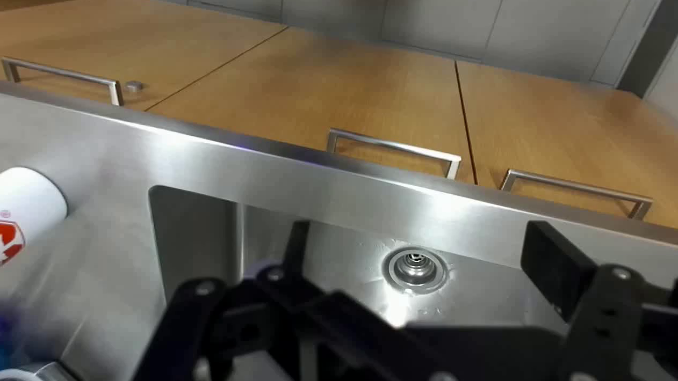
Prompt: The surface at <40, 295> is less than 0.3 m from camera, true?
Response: No.

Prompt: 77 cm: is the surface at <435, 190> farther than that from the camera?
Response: No.

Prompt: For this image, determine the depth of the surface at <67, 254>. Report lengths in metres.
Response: 0.620 m.

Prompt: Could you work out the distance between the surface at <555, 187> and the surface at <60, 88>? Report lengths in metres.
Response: 0.705 m.

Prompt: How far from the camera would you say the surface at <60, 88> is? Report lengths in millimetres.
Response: 583 mm.

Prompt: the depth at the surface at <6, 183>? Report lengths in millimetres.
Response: 497 mm.

